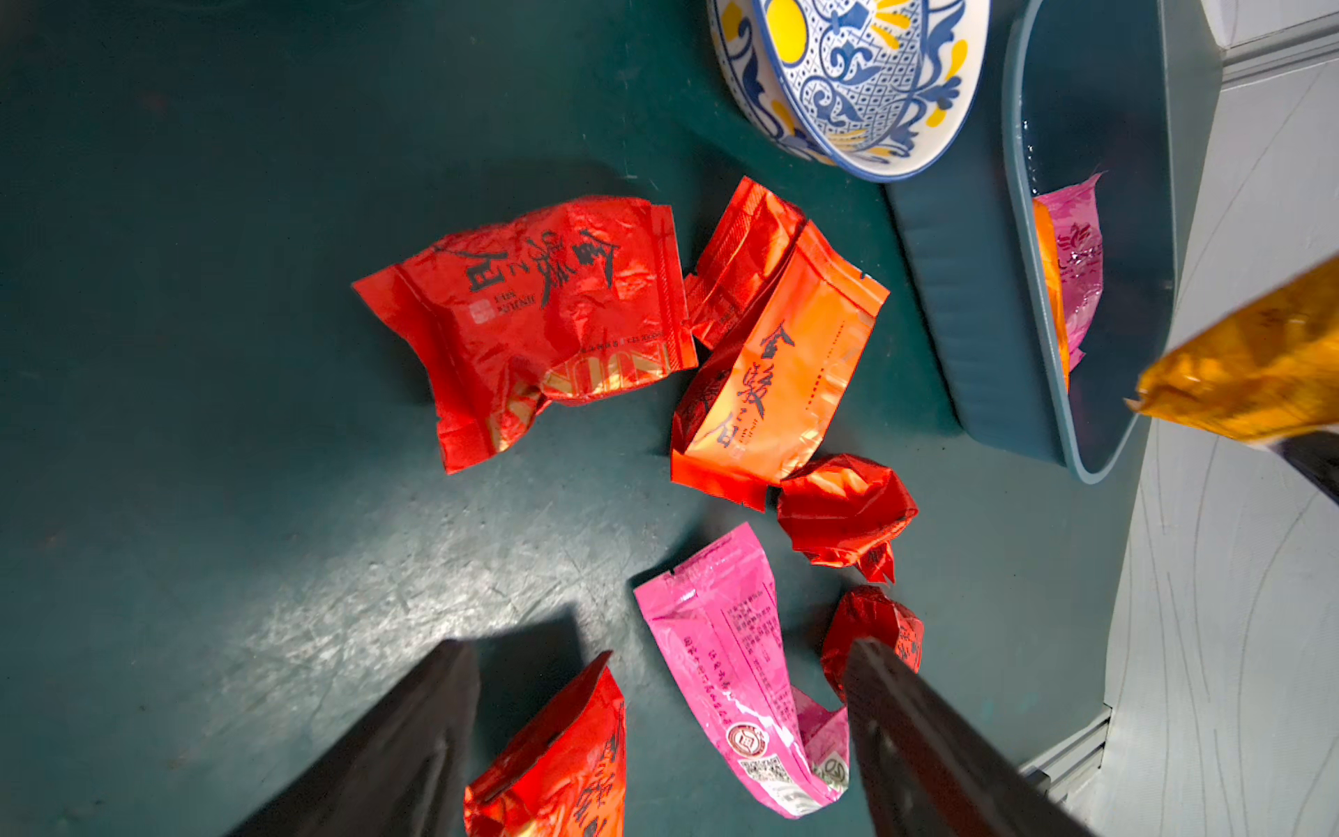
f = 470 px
The depth of the red tea bag at [537, 309] is 12.7 cm.
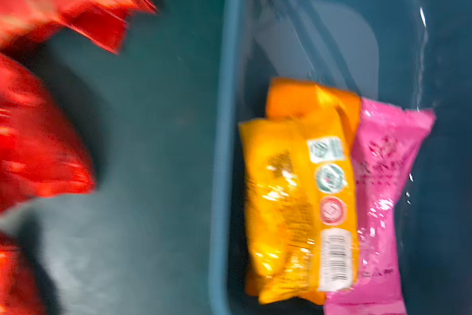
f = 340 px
The depth of the yellow tea bag at [301, 205] is 18.1 cm.
